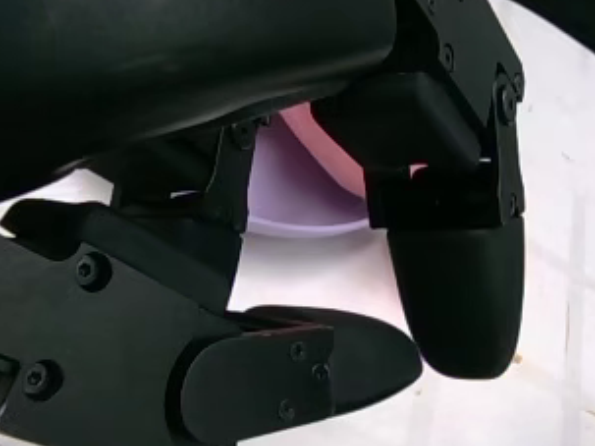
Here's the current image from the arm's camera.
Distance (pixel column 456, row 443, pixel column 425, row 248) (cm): 24
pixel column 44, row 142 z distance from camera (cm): 7
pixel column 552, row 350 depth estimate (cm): 43
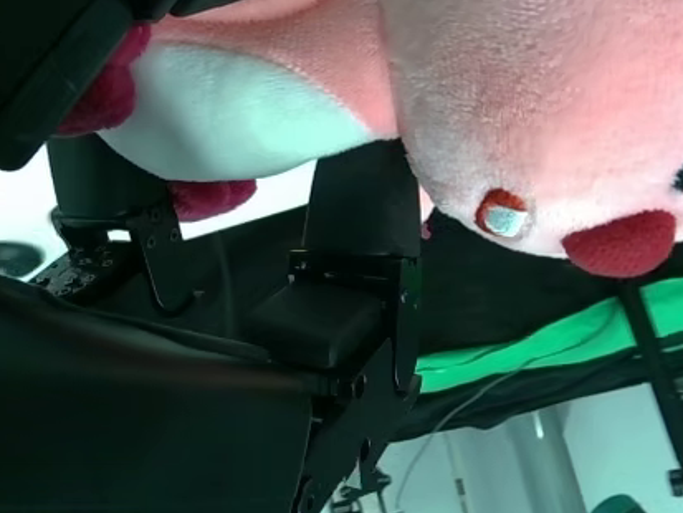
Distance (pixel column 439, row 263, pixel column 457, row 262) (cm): 2
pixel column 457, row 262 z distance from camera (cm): 85
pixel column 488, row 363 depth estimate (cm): 85
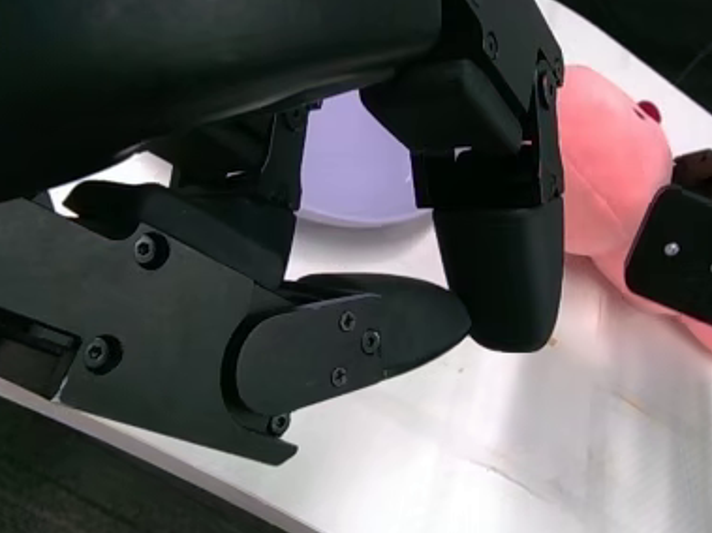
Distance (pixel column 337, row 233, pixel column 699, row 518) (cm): 27
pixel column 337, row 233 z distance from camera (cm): 40
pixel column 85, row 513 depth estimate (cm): 96
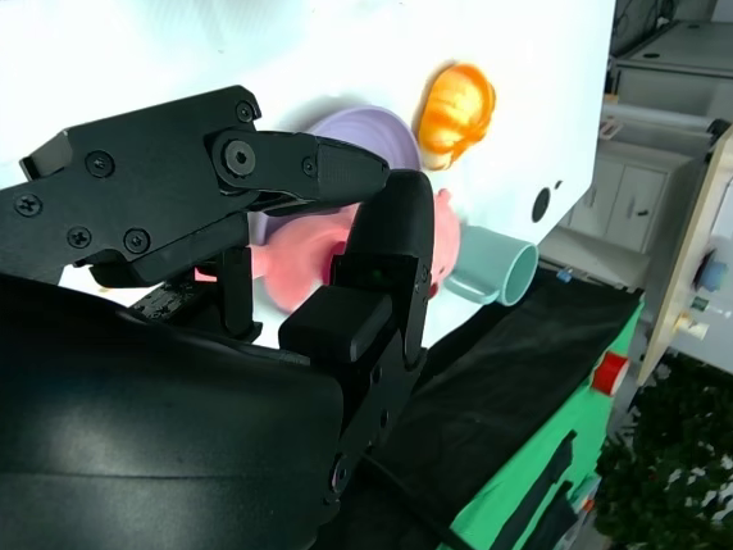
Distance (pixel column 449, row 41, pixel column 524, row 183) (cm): 30
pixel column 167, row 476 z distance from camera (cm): 6
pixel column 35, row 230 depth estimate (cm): 6
